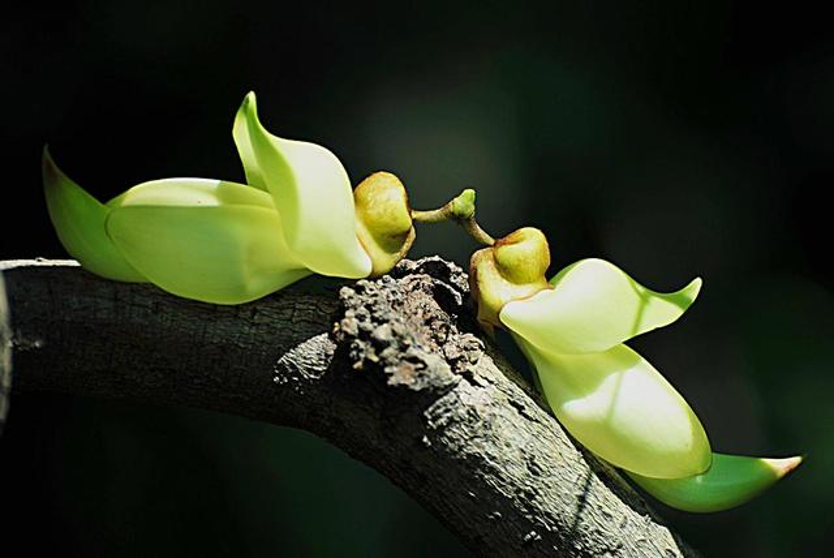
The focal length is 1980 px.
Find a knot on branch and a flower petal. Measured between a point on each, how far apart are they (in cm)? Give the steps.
Knot on branch: pixel (411, 326), depth ≈ 42.0 cm
Flower petal: pixel (206, 248), depth ≈ 41.5 cm
Gap across the image ≈ 4.6 cm
Depth gap = 42.0 - 41.5 = 0.5 cm
Straight-line distance = √(gap across the image² + depth gap²) = √(4.6² + 0.5²) = 4.6 cm
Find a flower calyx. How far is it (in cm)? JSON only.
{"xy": [508, 273], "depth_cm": 43.2}
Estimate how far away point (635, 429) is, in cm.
42.9
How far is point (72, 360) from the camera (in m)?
0.426
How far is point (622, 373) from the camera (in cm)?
43.3
